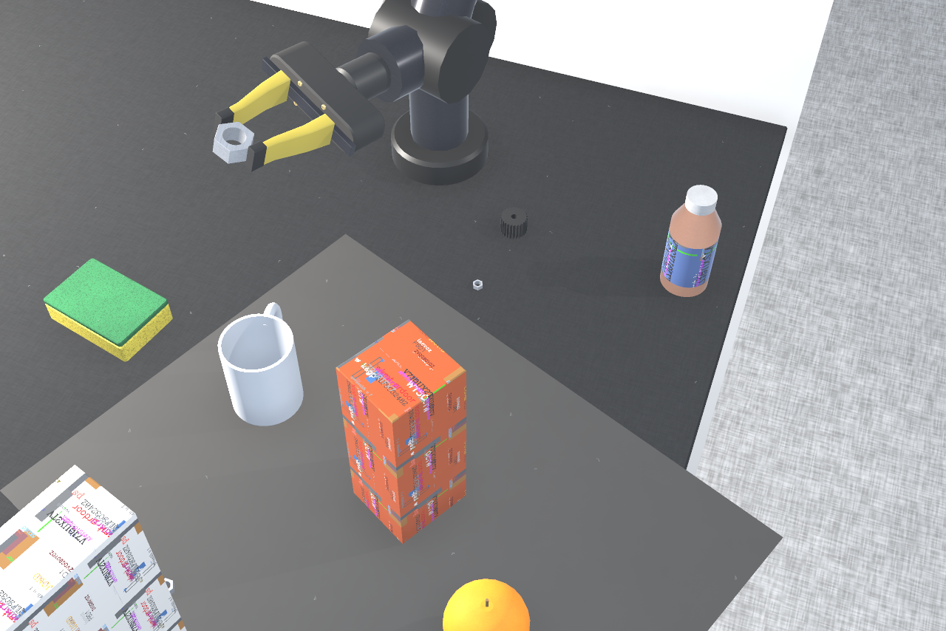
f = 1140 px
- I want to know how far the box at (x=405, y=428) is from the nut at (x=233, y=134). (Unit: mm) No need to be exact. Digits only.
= 333
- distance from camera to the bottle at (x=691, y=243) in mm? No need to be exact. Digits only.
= 1132
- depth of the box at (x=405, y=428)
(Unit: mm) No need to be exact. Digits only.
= 880
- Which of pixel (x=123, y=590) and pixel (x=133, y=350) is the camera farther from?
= pixel (x=133, y=350)
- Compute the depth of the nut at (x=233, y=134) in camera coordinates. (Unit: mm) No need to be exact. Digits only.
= 1024
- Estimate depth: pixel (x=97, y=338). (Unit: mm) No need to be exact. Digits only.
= 1129
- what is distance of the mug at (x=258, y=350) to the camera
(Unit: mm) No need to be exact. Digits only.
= 1099
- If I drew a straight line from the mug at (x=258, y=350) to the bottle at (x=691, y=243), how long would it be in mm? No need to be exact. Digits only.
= 439
